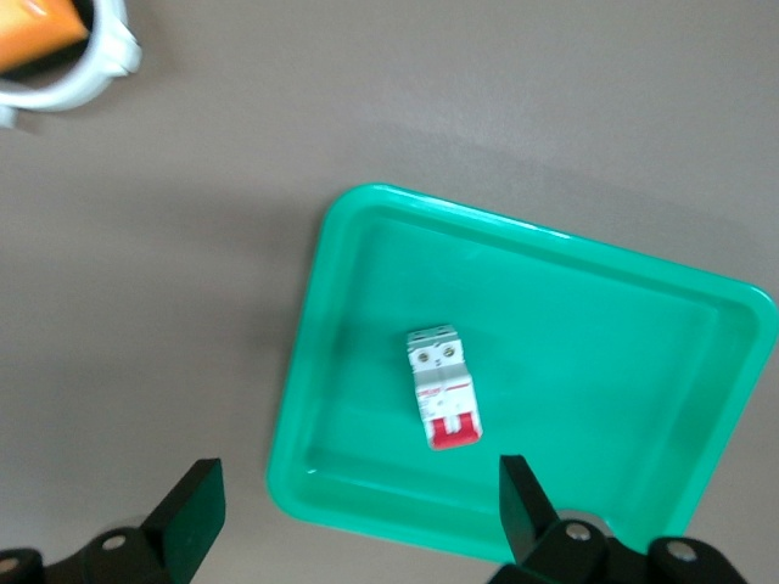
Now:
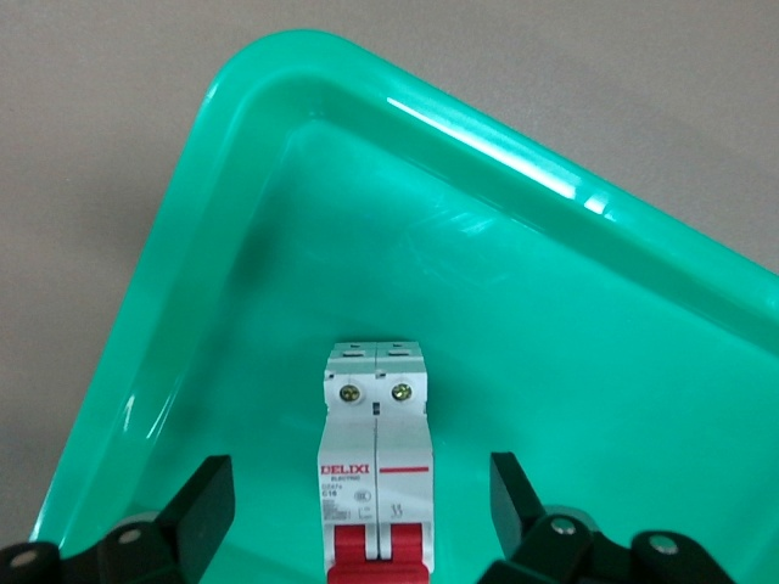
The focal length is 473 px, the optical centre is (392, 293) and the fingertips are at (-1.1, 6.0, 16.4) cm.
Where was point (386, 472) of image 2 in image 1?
[449, 390]
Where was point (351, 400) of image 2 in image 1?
[424, 361]
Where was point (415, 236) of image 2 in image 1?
[440, 267]
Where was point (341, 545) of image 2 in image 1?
[435, 428]
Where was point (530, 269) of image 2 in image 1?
[506, 271]
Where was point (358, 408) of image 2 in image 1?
[428, 364]
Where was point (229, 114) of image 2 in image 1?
[335, 234]
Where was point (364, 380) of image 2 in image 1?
[428, 349]
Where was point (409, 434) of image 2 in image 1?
[456, 371]
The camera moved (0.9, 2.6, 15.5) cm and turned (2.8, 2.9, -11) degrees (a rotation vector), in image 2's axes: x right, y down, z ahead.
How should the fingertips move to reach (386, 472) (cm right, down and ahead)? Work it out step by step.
Same point in image 1: (449, 390)
Lens distortion: small
With the camera's turn undone = (449, 390) rotated by (-2.8, -2.9, 11) degrees = (404, 421)
Disparity in y = 421 − 472 = -51 px
Pixels from centre = 421 − 293 = 128 px
Depth = (focal length × move down − pixels from centre × move ahead) ÷ disparity = (473 × 2.6 − 128 × 15.5) ÷ (-51) = (1229.8 − 1984) ÷ (-51) = -754.2 ÷ (-51) = 14.8 cm
Right of the camera = (x − centre x) × depth ÷ focal length = (386 − 392) × 14.8 ÷ 473 = -0.2 cm
Down from the camera = (y − centre y) × depth ÷ focal length = (472 − 293) × 14.8 ÷ 473 = 5.6 cm
From the fingertips = (right, down, depth) − fingertips = (-0.2, 5.6, 14.8) − (-1.1, 6.0, 16.4) = (0.9, -0.4, -1.6) cm
Between the fingers? yes
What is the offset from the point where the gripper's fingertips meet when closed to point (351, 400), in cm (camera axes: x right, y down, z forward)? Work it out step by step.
Same point in image 1: (424, 361)
Lens distortion: small
With the camera's turn undone = (424, 361) rotated by (-2.8, -2.9, 11) degrees = (384, 387)
Disparity in x = 384 − 351 = 33 px
Pixels from centre = 384 − 392 = -8 px
Depth = (focal length × move right − pixels from centre × move ahead) ÷ disparity = (473 × 0.9 − (-8) × 15.5) ÷ 33 = (425.7 − (-124)) ÷ 33 = 549.7 ÷ 33 = 16.7 cm
Right of the camera = (x − centre x) × depth ÷ focal length = (351 − 392) × 16.7 ÷ 473 = -1.4 cm
Down from the camera = (y − centre y) × depth ÷ focal length = (400 − 293) × 16.7 ÷ 473 = 3.8 cm
From the fingertips = (right, down, depth) − fingertips = (-1.4, 3.8, 16.7) − (-1.1, 6.0, 16.4) = (-0.3, -2.2, 0.3) cm
Between the fingers? no
